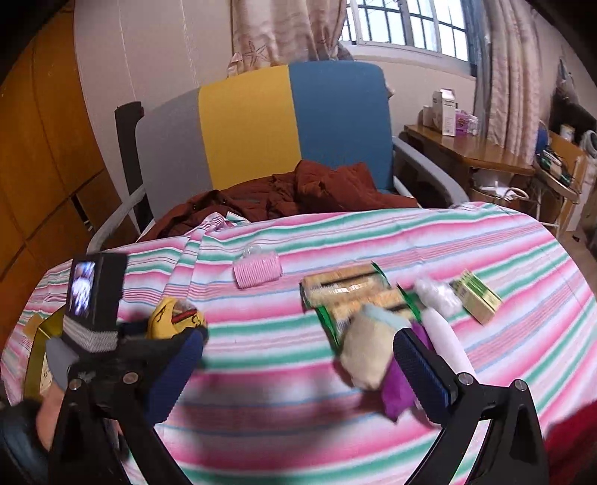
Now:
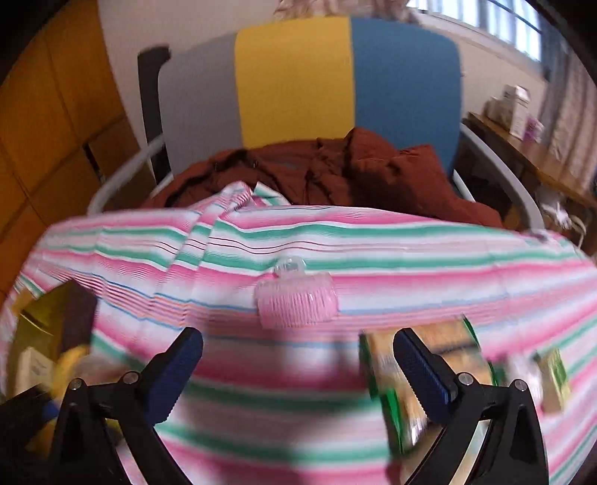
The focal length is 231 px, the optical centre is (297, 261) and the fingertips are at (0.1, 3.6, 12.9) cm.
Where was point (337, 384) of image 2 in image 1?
[287, 310]
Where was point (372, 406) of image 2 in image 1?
[313, 320]
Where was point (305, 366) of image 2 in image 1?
[266, 303]
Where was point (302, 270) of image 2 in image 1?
[260, 255]
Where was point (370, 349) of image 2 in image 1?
[303, 284]
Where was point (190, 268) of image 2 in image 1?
[189, 266]
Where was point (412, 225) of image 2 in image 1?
[334, 218]
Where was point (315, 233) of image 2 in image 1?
[268, 234]
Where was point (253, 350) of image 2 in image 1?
[234, 301]
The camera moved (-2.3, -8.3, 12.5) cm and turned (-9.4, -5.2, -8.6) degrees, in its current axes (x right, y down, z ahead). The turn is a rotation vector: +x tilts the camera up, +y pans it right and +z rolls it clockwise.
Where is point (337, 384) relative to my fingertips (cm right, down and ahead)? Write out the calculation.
In image 1: (287, 310)
Lens distortion: too large to triangulate
Estimated depth: about 16.3 cm
Right of the camera: about 3.2 cm
Down from the camera: about 9.8 cm
From the fingertips = (right, down, depth) - fingertips = (3.2, 9.8, 16.3) - (0.1, 3.6, 12.9) = (3.1, 6.2, 3.4) cm
If I closed now, would that point be between the fingertips? no
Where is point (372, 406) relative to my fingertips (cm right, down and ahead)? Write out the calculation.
In image 1: (313, 320)
Lens distortion: too large to triangulate
Estimated depth: about 14.8 cm
Right of the camera: about 5.9 cm
Down from the camera: about 11.4 cm
From the fingertips = (right, down, depth) - fingertips = (5.9, 11.4, 14.8) - (0.1, 3.6, 12.9) = (5.8, 7.8, 1.9) cm
If I closed now, would that point be between the fingertips? no
